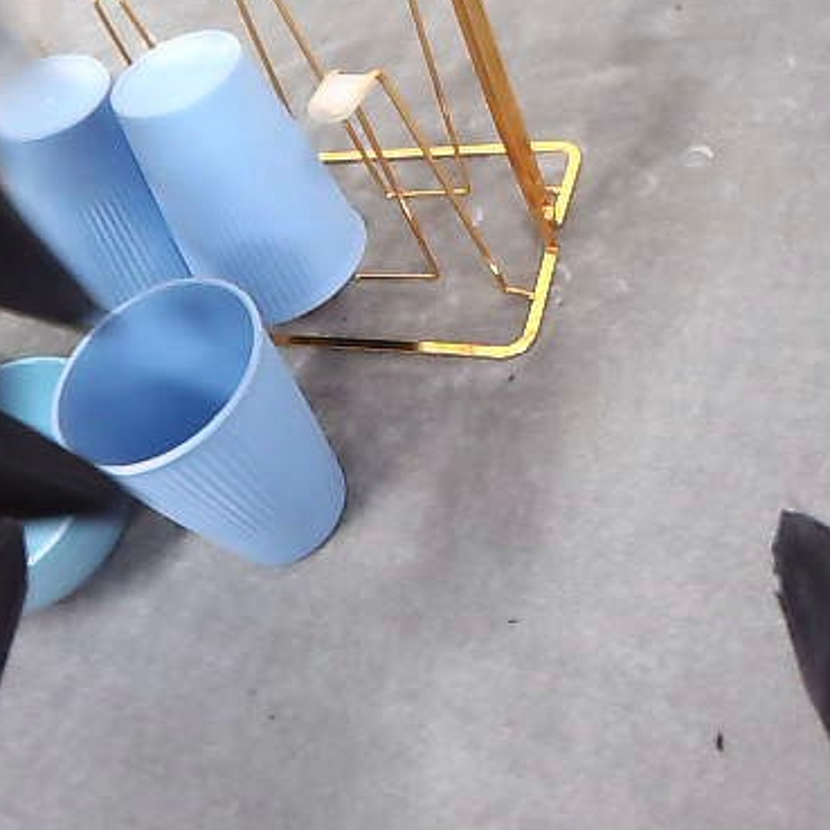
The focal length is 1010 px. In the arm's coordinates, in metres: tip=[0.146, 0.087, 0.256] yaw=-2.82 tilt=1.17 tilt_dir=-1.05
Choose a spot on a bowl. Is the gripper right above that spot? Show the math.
Bowl: at (79, 547)
Spot straight below the gripper: below the image
Error right in the image: about -0.221 m
Error up in the image: about 0.145 m
Image right, in the arm's axes = (cos(yaw), sin(yaw)) = (cos(-2.82), sin(-2.82)) = (-0.949, -0.316)
Image up, in the arm's axes = (-sin(yaw), cos(yaw)) = (0.316, -0.949)
Move = error right * image right + error up * image up = -0.221 * (-0.949, -0.316) + 0.145 * (0.316, -0.949) = (0.256, -0.068) m
Target = tip + move = (0.146, 0.087) + (0.256, -0.068) = (0.402, 0.019) m
Length of the move = sqrt(0.256^2 + (-0.068)^2) = 0.265 m
Lined up (within 0.02 m)? 0.265 >= 0.02, so no
